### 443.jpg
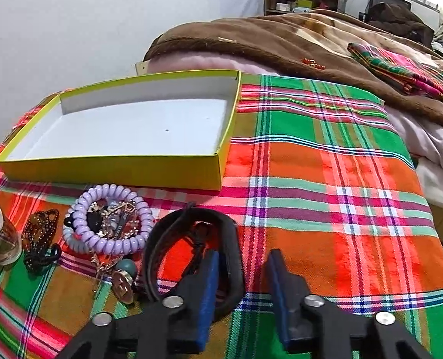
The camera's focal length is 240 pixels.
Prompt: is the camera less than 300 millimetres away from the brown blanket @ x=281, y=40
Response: no

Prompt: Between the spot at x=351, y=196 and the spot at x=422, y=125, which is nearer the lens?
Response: the spot at x=351, y=196

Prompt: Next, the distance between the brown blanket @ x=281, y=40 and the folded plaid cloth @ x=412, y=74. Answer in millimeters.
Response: 313 millimetres

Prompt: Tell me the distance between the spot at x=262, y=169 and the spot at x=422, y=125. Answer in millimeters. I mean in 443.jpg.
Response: 381 millimetres

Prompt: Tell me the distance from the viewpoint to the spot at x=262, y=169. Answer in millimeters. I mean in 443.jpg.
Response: 179 millimetres

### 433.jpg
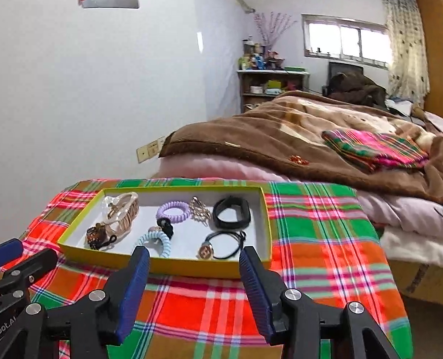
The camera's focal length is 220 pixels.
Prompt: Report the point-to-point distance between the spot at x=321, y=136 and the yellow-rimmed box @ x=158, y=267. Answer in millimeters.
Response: 737 millimetres

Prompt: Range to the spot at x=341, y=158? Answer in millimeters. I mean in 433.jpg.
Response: 600 millimetres

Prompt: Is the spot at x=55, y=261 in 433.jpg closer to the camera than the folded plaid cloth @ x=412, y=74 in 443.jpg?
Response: yes

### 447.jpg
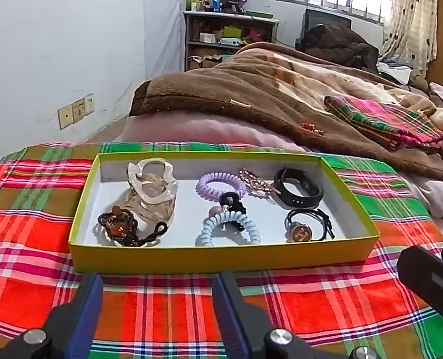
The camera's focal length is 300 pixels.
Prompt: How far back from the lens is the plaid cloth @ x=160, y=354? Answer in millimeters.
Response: 171 millimetres

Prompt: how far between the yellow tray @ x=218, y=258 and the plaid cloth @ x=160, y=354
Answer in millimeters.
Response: 87 millimetres

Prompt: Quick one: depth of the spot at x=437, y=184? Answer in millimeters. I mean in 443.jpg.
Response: 309 millimetres

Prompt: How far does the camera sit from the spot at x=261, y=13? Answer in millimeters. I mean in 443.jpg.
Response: 1847 millimetres

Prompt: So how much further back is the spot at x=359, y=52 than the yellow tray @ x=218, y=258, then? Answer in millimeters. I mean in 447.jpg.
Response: 1887 millimetres

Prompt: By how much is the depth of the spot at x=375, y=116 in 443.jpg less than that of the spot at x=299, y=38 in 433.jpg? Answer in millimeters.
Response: 1907 millimetres

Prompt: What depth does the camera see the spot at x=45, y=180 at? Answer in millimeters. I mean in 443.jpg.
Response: 193 millimetres

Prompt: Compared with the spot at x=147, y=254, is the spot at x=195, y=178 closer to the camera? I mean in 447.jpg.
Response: no

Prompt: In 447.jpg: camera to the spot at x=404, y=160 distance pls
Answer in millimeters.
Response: 590 millimetres

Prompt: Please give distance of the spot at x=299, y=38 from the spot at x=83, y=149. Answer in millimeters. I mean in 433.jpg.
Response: 2524 millimetres

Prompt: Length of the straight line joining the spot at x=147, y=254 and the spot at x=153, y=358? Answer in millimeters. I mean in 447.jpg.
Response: 77 millimetres

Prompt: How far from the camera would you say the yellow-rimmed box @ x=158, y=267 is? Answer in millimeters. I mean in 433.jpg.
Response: 232 millimetres

